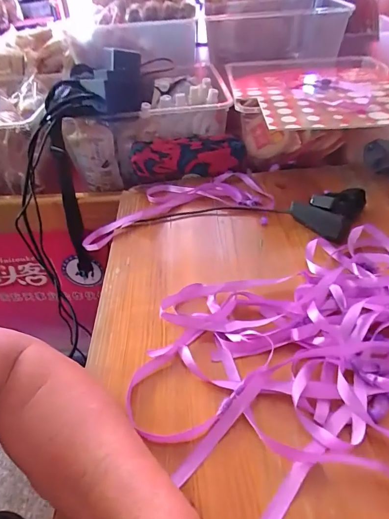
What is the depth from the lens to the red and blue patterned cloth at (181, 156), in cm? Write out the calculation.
Edges: (130, 162), (246, 151)
True size across the line of sight ~ 18.2 cm
Apparent size = sqrt((246 - 130)**2 + (162 - 151)**2) = 117 px
Focal length ~ 350 px
Distance = focal length * true size / apparent size = 350 * 18.2 / 117 = 54.4 cm
